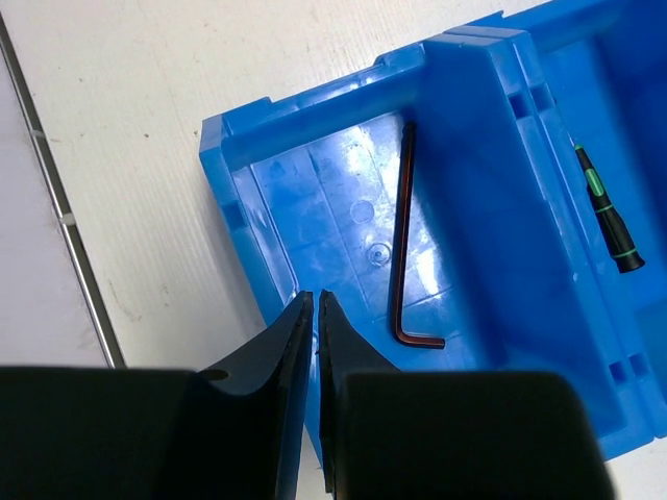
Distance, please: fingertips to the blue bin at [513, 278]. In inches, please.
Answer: about 6.0 inches
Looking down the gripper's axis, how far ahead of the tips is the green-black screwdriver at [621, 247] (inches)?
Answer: about 4.2 inches
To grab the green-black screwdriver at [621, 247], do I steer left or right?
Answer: right
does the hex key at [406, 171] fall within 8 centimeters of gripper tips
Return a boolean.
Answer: false
